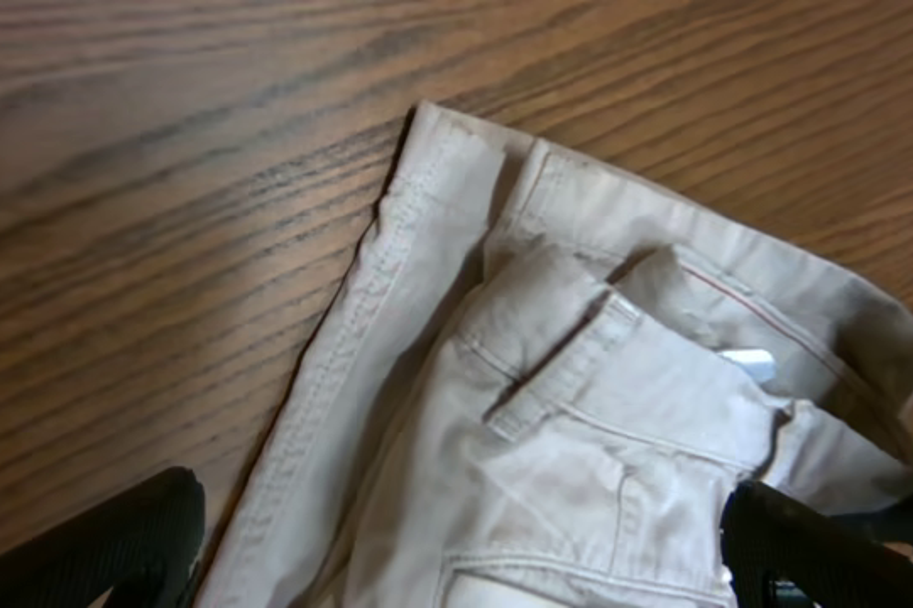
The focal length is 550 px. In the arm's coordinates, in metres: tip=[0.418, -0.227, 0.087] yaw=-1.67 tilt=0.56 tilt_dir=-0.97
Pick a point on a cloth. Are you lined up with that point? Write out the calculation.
Cloth: pixel (609, 406)
Going straight down, the gripper lands at: (339, 381)
Error right in the image ≈ 0.083 m
Error up in the image ≈ -0.009 m
Image right, in the arm's axes = (cos(yaw), sin(yaw)) = (cos(-1.67), sin(-1.67)) = (-0.099, -0.995)
Image up, in the arm's axes = (-sin(yaw), cos(yaw)) = (0.995, -0.099)
Move = error right × image right + error up × image up = 0.083 × (-0.099, -0.995) + (-0.009) × (0.995, -0.099) = (-0.017, -0.082) m
Target = tip + move = (0.418, -0.227) + (-0.017, -0.082) = (0.401, -0.309) m
Distance to move = √((-0.017)² + (-0.082)²) = 0.084 m
Lined up (within 0.02 m)? 0.084 ≥ 0.02, so no
